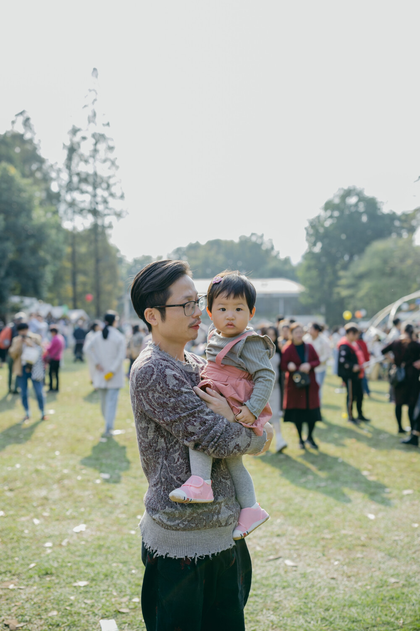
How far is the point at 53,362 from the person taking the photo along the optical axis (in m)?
13.0

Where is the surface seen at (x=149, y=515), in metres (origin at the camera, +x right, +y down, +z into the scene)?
(-0.26, 0.86, 1.98)

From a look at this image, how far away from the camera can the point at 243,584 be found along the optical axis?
83.0 inches

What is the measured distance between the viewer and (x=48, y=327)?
23516mm

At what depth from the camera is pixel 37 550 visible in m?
4.31

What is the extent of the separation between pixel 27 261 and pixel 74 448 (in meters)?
22.0

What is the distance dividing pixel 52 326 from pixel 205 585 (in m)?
12.1

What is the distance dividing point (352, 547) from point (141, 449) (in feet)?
11.3

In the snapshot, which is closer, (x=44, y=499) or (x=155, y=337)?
(x=155, y=337)

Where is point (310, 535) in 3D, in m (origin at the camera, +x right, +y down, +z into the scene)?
(1.01, 2.23, 4.68)

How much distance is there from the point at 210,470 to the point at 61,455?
616 cm

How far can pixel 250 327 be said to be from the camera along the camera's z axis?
2.31 m

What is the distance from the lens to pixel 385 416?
35.7 ft

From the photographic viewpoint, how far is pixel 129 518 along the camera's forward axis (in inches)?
199

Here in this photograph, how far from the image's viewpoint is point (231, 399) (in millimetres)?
1941

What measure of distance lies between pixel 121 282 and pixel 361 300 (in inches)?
970

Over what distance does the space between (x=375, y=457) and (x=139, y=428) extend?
21.6 feet

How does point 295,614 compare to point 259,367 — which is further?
point 295,614

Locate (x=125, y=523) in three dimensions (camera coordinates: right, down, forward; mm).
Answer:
(-895, 2212, 4910)

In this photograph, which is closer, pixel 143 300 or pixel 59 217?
pixel 143 300

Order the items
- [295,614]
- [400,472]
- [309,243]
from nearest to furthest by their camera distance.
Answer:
[295,614], [400,472], [309,243]

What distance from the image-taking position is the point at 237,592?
1.99 metres

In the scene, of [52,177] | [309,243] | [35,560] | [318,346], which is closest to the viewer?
[35,560]
